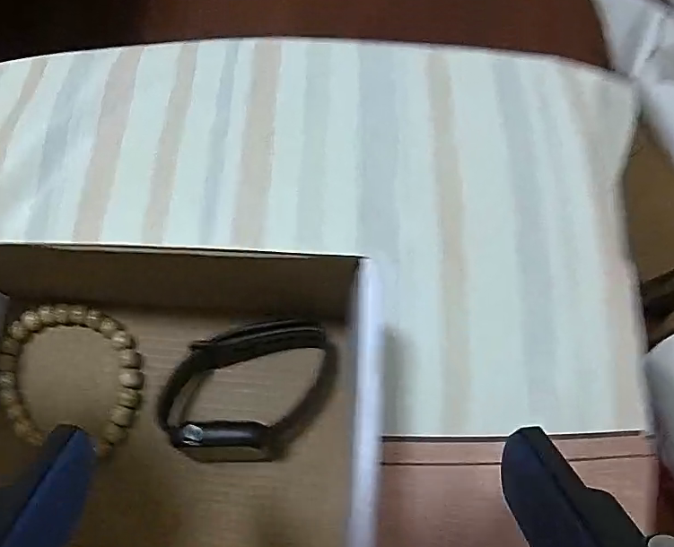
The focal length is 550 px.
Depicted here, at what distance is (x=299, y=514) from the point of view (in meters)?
0.214

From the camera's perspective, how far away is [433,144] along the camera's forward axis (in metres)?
0.277

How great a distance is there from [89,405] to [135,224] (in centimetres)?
9.0

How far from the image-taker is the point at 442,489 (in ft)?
0.722

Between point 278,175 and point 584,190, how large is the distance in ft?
0.526

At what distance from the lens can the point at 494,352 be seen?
9.49 inches

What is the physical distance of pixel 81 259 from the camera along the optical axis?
18.8cm

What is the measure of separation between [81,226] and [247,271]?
0.119m

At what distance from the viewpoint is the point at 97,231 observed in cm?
25.5

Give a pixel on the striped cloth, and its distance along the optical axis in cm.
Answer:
(212, 138), 27.4 cm

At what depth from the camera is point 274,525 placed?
21.2 cm

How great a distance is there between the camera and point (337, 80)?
289mm

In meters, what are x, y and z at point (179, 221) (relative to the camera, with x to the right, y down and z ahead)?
(-0.075, -0.025, 0.259)

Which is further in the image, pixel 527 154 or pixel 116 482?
pixel 527 154

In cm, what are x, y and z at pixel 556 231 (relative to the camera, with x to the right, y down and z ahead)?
(11.1, -2.1, 26.3)

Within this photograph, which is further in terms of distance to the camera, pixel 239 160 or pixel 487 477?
pixel 239 160

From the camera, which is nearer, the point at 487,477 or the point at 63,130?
the point at 487,477

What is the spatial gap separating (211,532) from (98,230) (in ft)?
0.504

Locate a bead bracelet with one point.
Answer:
(73,367)

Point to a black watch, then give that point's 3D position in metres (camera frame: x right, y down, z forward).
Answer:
(248, 394), at (-0.037, 0.051, 0.229)
